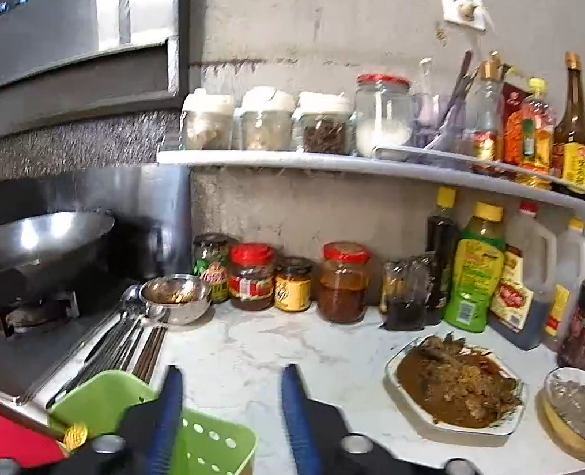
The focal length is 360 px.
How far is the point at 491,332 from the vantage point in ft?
2.015

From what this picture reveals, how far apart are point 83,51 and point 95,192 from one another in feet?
1.009

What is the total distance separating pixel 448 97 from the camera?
492 millimetres

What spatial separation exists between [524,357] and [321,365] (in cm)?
40.2

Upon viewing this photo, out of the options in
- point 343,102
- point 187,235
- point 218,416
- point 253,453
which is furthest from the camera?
point 187,235

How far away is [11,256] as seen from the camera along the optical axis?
581 millimetres

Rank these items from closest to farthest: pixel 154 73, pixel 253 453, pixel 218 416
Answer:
pixel 253 453 < pixel 218 416 < pixel 154 73

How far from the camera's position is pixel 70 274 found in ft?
1.553

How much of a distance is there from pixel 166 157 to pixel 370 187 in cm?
35.6

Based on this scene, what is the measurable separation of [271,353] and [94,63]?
63.5 centimetres

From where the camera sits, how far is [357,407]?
1.366ft

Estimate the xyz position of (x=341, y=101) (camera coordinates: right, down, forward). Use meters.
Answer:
(0.079, -0.206, 0.506)

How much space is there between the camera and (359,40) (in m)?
0.563

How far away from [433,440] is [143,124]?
27.93 inches

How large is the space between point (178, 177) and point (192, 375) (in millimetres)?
379

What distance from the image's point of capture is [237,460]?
22.0 cm

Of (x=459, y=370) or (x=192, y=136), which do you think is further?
(x=192, y=136)

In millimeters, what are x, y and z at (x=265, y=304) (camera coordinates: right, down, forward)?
(-49, 124, 648)

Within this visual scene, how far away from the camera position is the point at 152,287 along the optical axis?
586 millimetres

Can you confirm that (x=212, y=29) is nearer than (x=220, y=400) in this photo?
No

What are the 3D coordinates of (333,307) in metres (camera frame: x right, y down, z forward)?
(0.074, 0.122, 0.619)

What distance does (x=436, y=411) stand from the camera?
373mm
